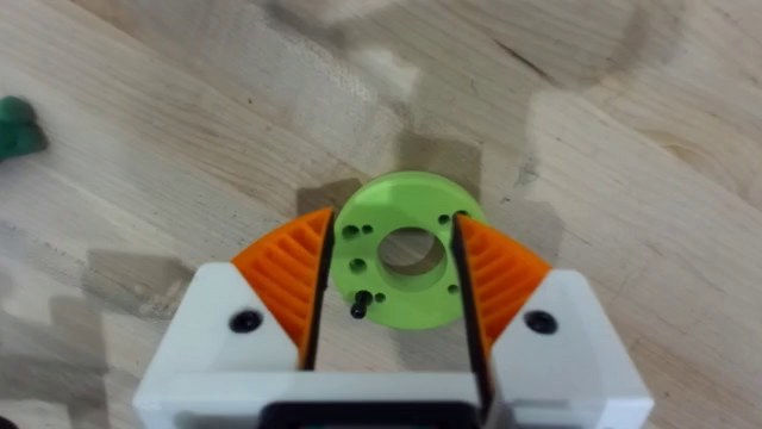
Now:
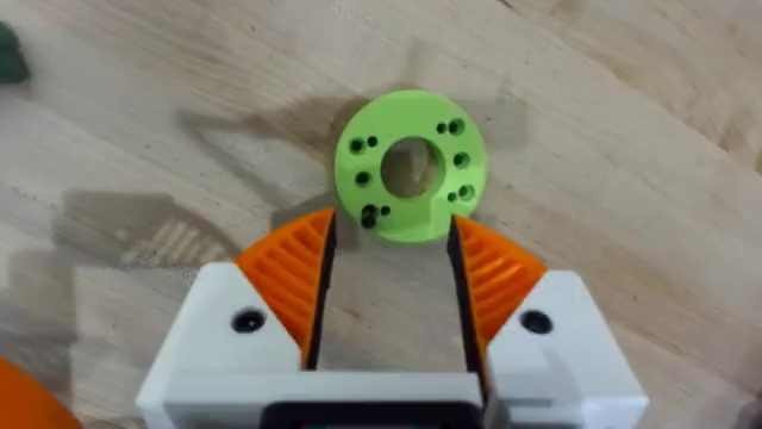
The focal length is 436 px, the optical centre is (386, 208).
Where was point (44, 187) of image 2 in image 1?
[70, 244]
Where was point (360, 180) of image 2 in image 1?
[354, 266]
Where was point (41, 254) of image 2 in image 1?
[73, 299]
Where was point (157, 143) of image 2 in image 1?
[164, 211]
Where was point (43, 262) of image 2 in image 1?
[76, 307]
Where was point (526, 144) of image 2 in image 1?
[550, 228]
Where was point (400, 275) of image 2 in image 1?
[400, 347]
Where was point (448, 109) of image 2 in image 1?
[454, 194]
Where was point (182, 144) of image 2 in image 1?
[186, 213]
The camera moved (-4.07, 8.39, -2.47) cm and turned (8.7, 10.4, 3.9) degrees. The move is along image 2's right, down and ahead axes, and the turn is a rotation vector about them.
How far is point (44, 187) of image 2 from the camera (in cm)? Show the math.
Match in image 1: (70, 244)
Lens distortion: small
Corrected for the turn = (70, 244) rotated by (-8.7, -10.4, -3.9) degrees = (-78, 354)
Parallax in y = 354 - 187 = 167 px
Pixels from centre = 354 - 208 = 146 px
Depth = (focal length * move down - pixels from centre * move ahead) / parallax = (436 * 8.39 - 146 * (-2.47)) / 167 = (3658.04 - (-360.62)) / 167 = 4018.66 / 167 = 24.1 cm
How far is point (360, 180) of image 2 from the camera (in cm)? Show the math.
Match in image 1: (354, 266)
Lens distortion: small
Corrected for the turn = (354, 266) rotated by (-8.7, -10.4, -3.9) degrees = (277, 343)
Parallax in y = 343 - 180 = 163 px
Pixels from centre = 343 - 208 = 135 px
Depth = (focal length * move down - pixels from centre * move ahead) / parallax = (436 * 8.39 - 135 * (-2.47)) / 163 = (3658.04 - (-333.45)) / 163 = 3991.49 / 163 = 24.5 cm
